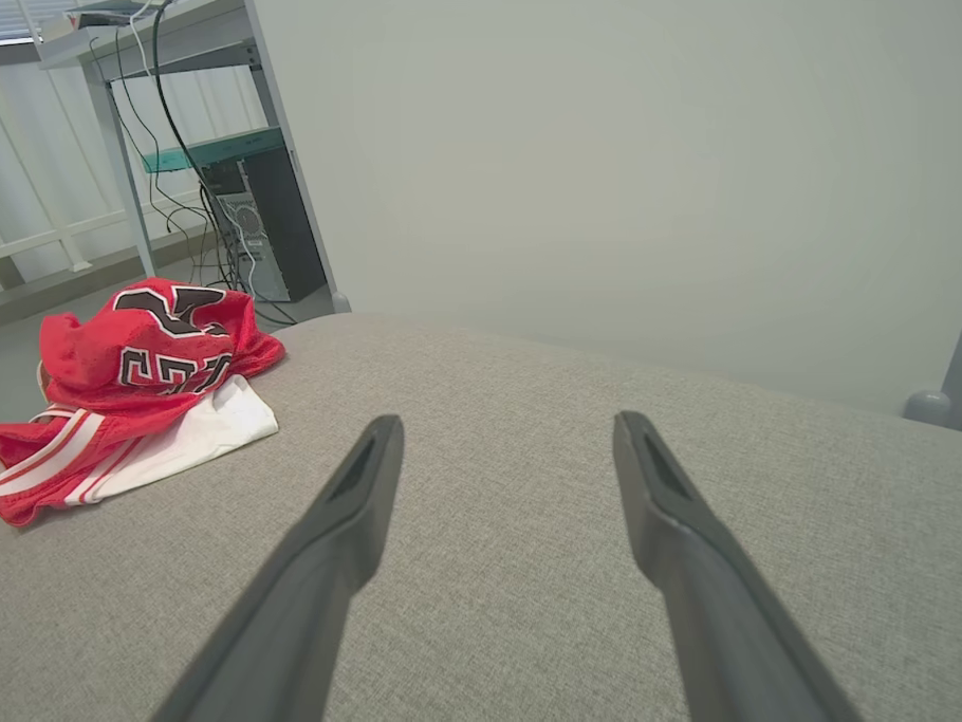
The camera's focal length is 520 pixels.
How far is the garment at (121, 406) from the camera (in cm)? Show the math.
True size ≈ 12.3 cm
Edges: (88, 320), (150, 480)
Apparent size = √((150 - 88)² + (480 - 320)²) = 172 px
Distance = focal length × true size / apparent size = 520 × 12.3 / 172 = 37.2 cm
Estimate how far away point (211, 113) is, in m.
2.660
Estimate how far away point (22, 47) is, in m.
2.082
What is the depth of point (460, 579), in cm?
24.9
